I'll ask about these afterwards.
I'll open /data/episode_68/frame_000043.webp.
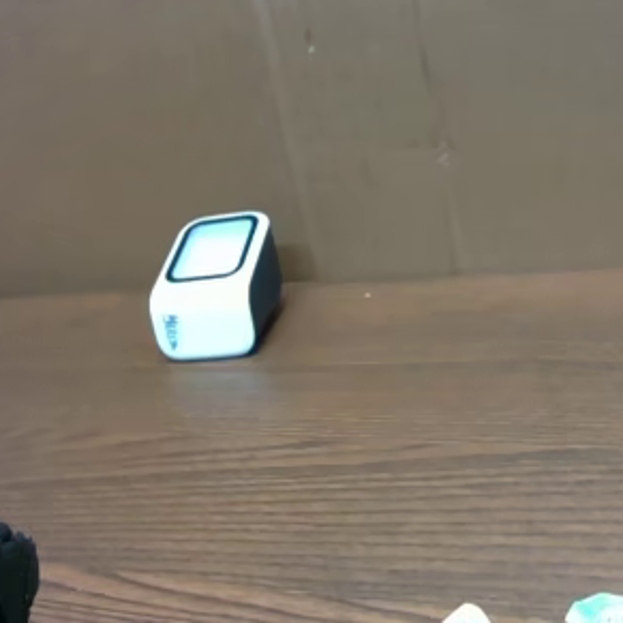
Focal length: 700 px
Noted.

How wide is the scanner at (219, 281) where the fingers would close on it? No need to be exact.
11cm
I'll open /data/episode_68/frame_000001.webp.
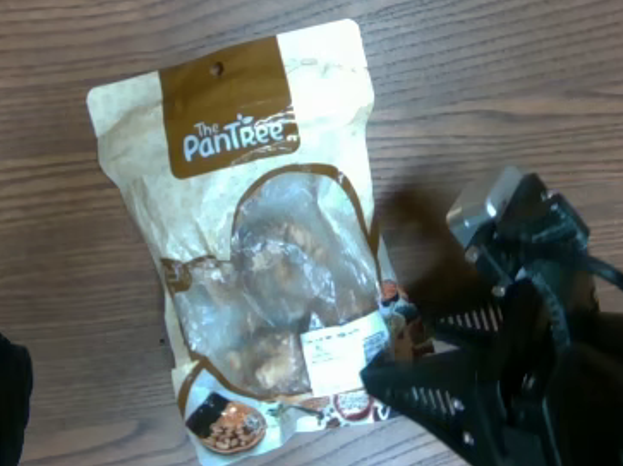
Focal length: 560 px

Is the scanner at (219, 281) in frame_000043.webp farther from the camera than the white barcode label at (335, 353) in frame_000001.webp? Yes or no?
yes
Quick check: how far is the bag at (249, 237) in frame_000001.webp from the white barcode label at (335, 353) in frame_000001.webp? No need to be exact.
8cm
